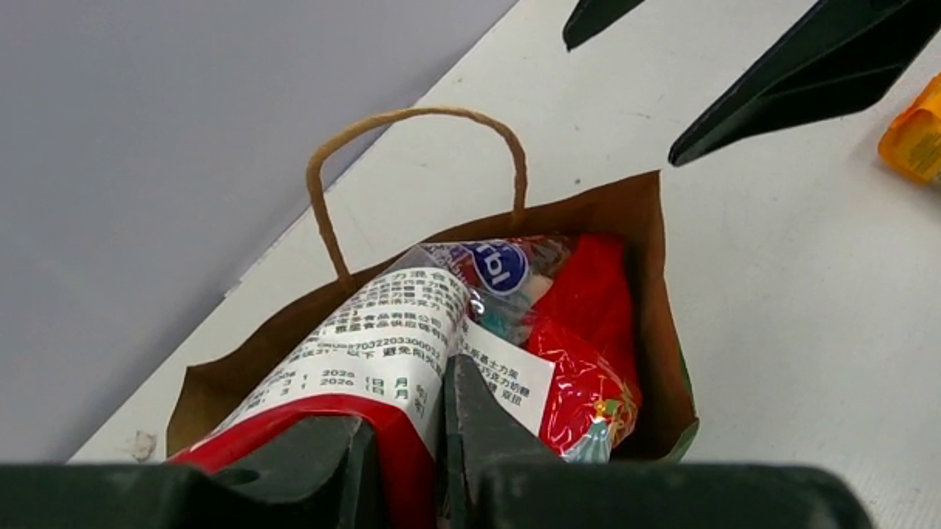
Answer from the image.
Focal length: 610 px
With the gripper as reference, the bag at (619,209) sits to the right.
Moving straight along its axis, the tool tip reaches the level of the bag at (619,209) after 10.6 cm.
